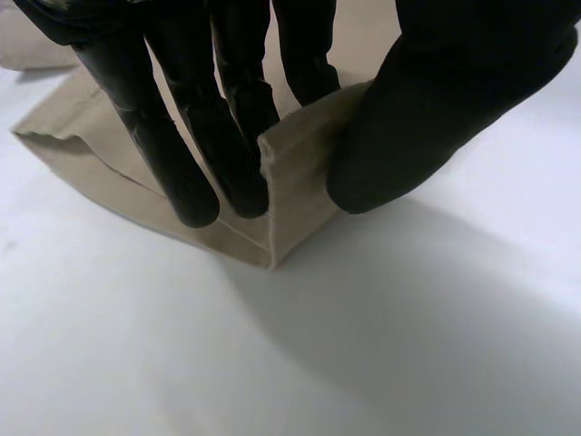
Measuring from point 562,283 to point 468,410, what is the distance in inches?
3.29

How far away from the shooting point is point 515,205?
209mm

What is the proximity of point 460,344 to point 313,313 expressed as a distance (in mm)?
76

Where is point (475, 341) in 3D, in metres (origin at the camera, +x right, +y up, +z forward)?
(0.093, -0.061, 0.178)

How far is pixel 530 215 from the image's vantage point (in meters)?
0.205

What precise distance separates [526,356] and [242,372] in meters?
0.141

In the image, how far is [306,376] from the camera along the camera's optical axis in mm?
182

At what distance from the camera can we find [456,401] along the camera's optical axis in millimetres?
167

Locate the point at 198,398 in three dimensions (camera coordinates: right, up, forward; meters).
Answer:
(-0.048, -0.092, 0.184)

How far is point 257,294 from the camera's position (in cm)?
20.6

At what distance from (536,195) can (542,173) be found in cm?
1.8

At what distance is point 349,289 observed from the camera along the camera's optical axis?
0.199 metres

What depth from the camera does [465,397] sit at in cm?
16.7

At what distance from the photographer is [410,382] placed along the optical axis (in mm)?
173
